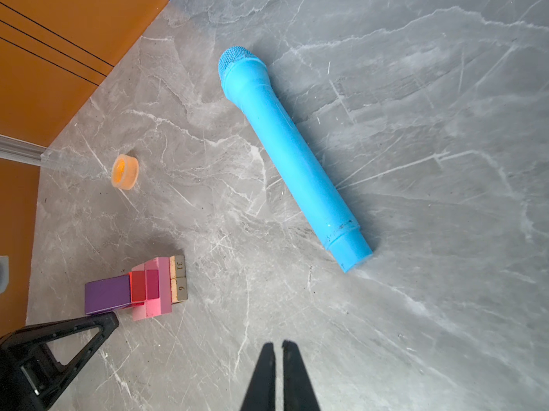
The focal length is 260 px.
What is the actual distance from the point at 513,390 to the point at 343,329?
0.100 m

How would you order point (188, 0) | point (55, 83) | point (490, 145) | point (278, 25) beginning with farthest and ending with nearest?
point (55, 83) → point (188, 0) → point (278, 25) → point (490, 145)

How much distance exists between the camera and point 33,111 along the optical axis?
0.655 m

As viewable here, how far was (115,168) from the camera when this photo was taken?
43.4 cm

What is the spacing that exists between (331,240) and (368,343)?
7.7cm

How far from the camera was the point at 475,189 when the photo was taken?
0.168m

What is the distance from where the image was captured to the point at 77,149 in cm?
59.5

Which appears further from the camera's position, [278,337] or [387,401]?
[278,337]

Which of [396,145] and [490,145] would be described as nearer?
[490,145]

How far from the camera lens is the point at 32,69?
22.00 inches

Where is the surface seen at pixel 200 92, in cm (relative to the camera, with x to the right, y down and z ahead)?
(-10.1, -14.4, 36.0)

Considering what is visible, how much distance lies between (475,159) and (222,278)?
9.55 inches

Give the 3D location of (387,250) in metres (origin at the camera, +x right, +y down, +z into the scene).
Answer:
(0.084, 0.031, 0.193)

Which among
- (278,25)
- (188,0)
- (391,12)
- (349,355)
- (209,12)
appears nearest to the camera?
(349,355)

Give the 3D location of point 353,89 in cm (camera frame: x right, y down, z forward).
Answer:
(6.9, -9.5, 22.9)

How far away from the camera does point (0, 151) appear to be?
0.711 m

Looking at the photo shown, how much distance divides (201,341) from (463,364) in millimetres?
241

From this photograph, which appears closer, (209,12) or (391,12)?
(391,12)

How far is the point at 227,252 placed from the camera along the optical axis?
0.942 ft

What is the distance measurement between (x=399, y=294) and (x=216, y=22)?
382mm

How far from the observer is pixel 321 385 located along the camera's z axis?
0.207 meters

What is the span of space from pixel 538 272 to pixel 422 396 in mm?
99

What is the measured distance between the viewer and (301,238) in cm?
23.7
